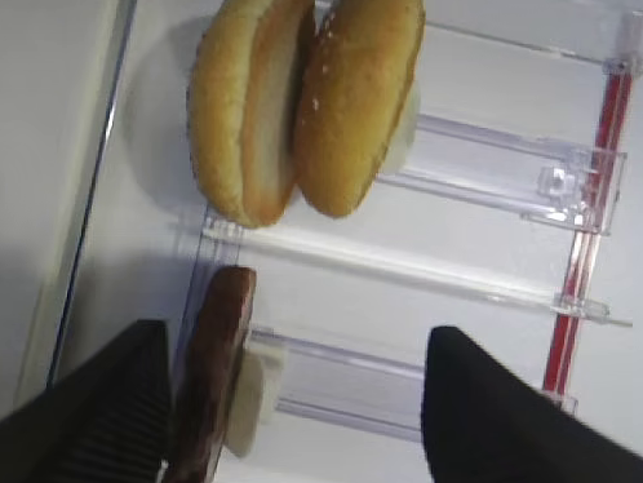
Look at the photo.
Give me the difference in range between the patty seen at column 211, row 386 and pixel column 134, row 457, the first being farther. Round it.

approximately 11 centimetres

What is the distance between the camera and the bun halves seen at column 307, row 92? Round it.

approximately 22 centimetres

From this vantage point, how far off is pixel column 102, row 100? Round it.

approximately 30 centimetres

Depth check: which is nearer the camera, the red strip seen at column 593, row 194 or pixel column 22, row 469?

pixel column 22, row 469

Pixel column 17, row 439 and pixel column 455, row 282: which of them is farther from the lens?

pixel column 455, row 282

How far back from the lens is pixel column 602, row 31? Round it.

approximately 30 centimetres

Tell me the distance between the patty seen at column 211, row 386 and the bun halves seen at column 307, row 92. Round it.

approximately 11 centimetres

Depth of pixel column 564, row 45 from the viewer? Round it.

approximately 30 centimetres

